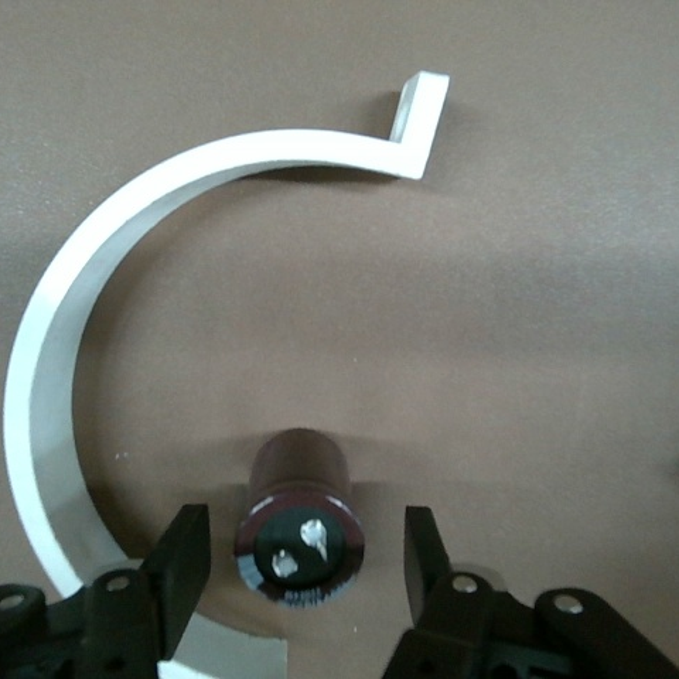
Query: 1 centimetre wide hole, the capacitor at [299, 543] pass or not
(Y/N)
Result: N
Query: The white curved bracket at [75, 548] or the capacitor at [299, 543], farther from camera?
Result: The white curved bracket
